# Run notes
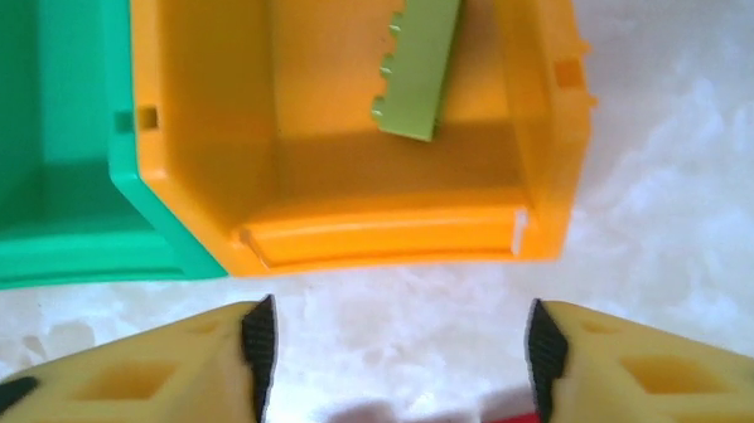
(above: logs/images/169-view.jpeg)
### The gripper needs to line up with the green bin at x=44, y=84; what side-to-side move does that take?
Left 7 inches

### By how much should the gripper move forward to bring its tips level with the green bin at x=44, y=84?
6 inches

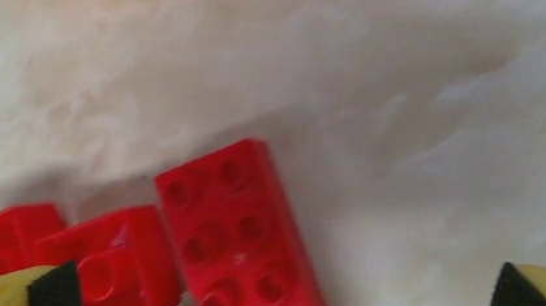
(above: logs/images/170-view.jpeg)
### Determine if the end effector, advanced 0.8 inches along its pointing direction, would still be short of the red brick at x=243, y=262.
Yes

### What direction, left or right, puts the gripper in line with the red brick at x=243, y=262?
Left

